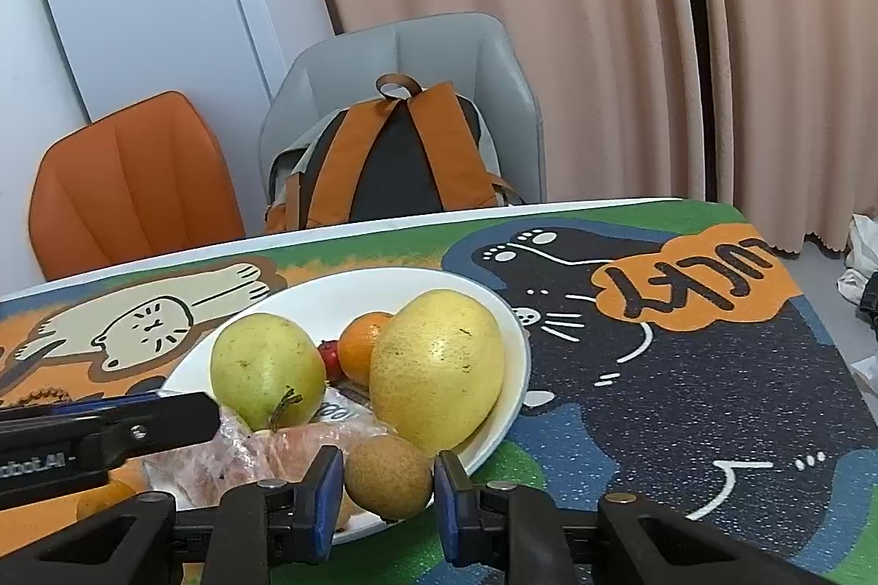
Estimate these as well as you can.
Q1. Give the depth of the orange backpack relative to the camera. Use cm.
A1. Roughly 72.2 cm

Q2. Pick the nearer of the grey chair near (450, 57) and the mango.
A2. The mango

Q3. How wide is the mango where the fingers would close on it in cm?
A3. Roughly 6.0 cm

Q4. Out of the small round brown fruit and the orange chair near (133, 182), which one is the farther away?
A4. The orange chair

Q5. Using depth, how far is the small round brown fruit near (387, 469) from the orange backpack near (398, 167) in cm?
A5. Roughly 63.8 cm

